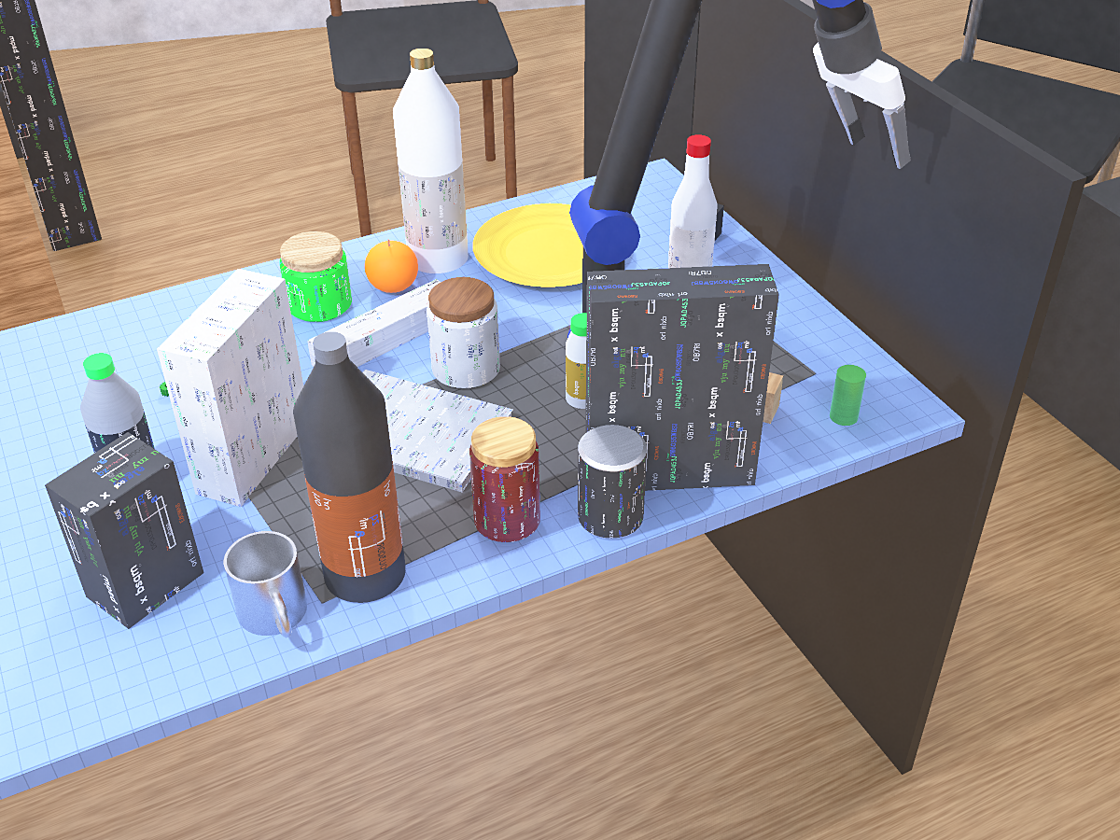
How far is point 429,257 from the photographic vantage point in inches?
70.89

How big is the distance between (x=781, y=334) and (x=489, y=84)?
6.575 ft

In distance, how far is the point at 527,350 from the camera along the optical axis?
1.676 meters

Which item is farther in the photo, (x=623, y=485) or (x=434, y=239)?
(x=434, y=239)

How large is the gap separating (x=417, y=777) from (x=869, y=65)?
4.299 feet

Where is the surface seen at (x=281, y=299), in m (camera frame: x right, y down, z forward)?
(-0.314, -0.136, 1.438)

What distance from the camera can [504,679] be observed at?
2.235 m

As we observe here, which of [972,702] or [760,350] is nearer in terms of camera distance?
[760,350]

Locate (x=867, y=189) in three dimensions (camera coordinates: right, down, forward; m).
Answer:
(0.409, -0.307, 1.699)

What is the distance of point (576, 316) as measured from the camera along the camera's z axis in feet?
5.018

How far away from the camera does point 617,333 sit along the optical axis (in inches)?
52.06

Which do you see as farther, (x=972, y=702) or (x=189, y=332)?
(x=972, y=702)

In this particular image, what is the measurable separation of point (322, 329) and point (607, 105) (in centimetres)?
119.7

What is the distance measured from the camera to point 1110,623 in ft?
7.613

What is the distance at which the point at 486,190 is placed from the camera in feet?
11.489

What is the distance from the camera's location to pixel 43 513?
57.22 inches

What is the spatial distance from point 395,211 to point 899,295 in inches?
77.78
